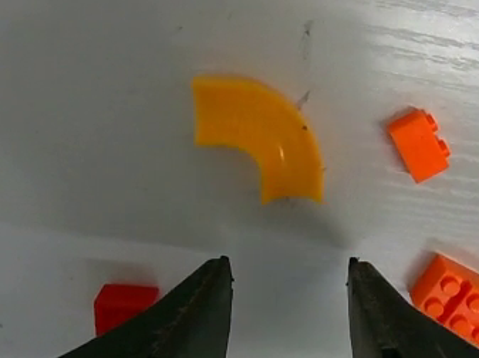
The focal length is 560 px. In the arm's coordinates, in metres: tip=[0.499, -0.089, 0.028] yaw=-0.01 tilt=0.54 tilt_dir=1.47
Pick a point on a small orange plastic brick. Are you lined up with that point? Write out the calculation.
Small orange plastic brick: pixel (454, 294)
Spot straight below the gripper: (286, 254)
Error right in the image ~ 0.046 m
Error up in the image ~ -0.010 m
Image right, in the arm's axes = (cos(yaw), sin(yaw)) = (cos(-0.01), sin(-0.01)) = (1.000, -0.010)
Image up, in the arm's axes = (-sin(yaw), cos(yaw)) = (0.010, 1.000)
Move = error right * image right + error up * image up = 0.046 * (1.000, -0.010) + (-0.010) * (0.010, 1.000) = (0.046, -0.010) m
New position = tip + move = (0.499, -0.089) + (0.046, -0.010) = (0.545, -0.099) m
Length of the move = sqrt(0.046**2 + (-0.010)**2) = 0.047 m
Lined up (within 0.02 m)? 0.047 >= 0.02, so no
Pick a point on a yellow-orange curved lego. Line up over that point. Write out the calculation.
Yellow-orange curved lego: pixel (242, 115)
Spot straight below the gripper: (286, 254)
Error right in the image ~ -0.010 m
Error up in the image ~ 0.042 m
Image right, in the arm's axes = (cos(yaw), sin(yaw)) = (cos(-0.01), sin(-0.01)) = (1.000, -0.010)
Image up, in the arm's axes = (-sin(yaw), cos(yaw)) = (0.010, 1.000)
Move = error right * image right + error up * image up = -0.010 * (1.000, -0.010) + 0.042 * (0.010, 1.000) = (-0.010, 0.042) m
New position = tip + move = (0.499, -0.089) + (-0.010, 0.042) = (0.489, -0.047) m
Length of the move = sqrt((-0.010)**2 + 0.042**2) = 0.043 m
Lined up already (within 0.02 m)? 0.043 >= 0.02, so no
